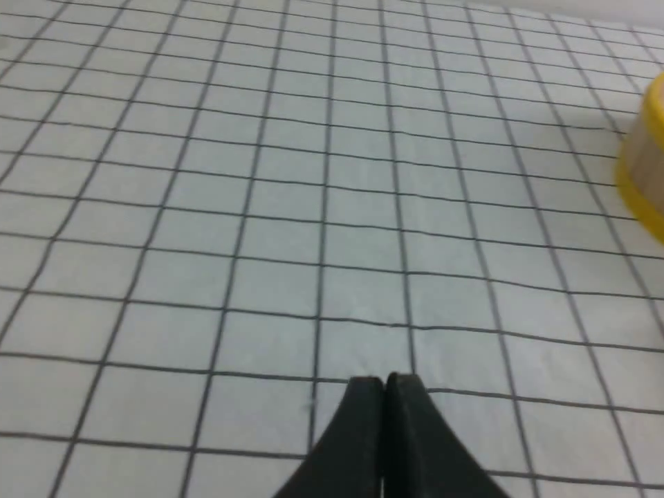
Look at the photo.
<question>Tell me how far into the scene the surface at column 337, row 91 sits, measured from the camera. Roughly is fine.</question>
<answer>20 inches</answer>
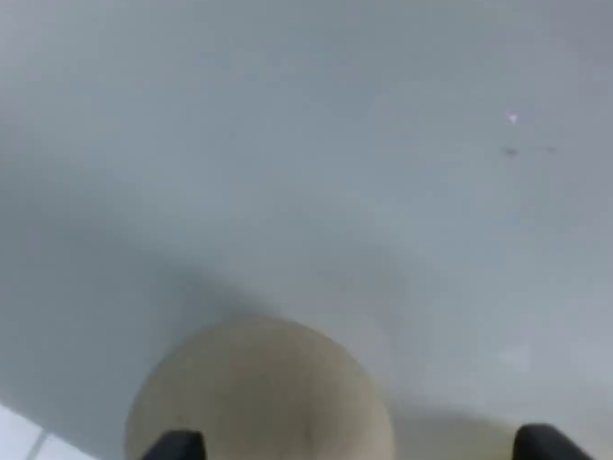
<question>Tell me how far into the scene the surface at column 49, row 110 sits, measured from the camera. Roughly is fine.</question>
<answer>7 inches</answer>
